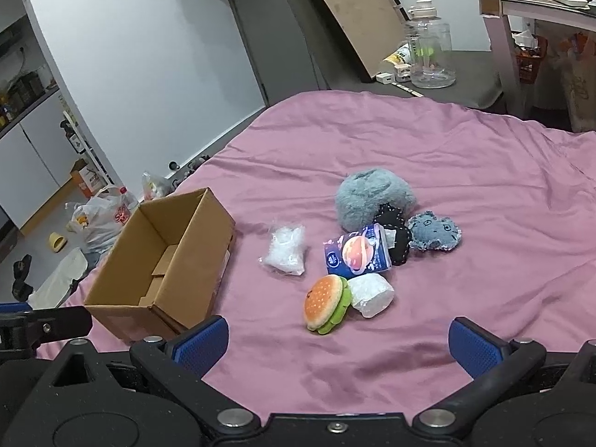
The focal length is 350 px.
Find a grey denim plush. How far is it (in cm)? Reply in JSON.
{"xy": [433, 231], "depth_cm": 39.6}
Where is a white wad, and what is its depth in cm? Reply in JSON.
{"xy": [371, 296], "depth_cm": 34.2}
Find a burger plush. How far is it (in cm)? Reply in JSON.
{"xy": [325, 303], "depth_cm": 34.1}
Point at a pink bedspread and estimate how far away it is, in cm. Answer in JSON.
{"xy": [489, 190], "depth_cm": 44.8}
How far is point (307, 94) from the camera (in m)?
0.825
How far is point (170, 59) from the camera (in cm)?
133.3
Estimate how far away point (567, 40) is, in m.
0.657
